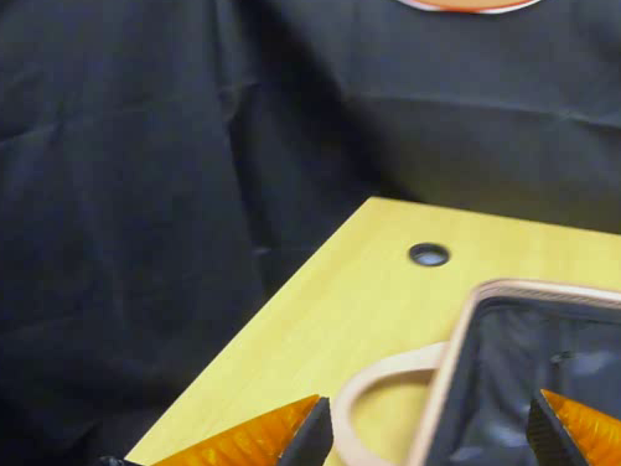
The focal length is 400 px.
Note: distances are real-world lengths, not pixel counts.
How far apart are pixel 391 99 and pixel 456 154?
134 mm

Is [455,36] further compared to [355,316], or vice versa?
[455,36]

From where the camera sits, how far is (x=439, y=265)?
411 millimetres

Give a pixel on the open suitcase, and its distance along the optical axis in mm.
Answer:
(503, 429), 189 mm

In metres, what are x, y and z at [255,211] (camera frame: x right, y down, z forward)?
(-0.102, -0.044, 0.718)

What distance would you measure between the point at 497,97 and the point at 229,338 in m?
0.667

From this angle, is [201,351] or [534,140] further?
[201,351]

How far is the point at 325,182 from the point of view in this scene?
66.5cm

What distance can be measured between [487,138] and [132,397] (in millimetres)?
835

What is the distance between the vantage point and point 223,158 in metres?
0.645

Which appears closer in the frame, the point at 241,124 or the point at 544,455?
the point at 544,455

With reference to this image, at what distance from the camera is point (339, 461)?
0.213 m

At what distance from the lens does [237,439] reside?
10.8cm

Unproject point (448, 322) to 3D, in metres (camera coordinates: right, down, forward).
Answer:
(0.117, 0.091, 0.321)

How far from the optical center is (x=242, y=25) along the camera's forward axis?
564 millimetres

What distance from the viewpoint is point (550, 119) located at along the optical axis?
428 mm

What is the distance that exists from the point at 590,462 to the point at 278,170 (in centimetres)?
65.9

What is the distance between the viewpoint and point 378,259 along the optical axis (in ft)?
1.426
